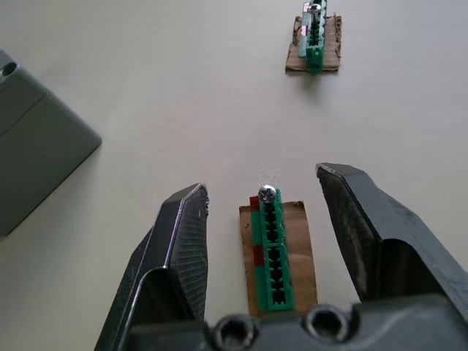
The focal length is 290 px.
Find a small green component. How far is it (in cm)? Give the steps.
Location: (312, 28)
Endpoints: (300, 35), (324, 37)
Size in pixels = √((324 - 300)² + (37 - 35)²) = 24 px
Actual size ≈ 1.3 cm
Distance from the camera = focal length · actual size / size in pixels = 290 · 1.3 / 24 = 15.7 cm
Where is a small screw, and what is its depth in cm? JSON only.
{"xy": [267, 193], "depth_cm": 12.9}
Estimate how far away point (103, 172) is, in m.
0.174
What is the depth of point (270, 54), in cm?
18.7
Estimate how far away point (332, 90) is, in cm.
16.5
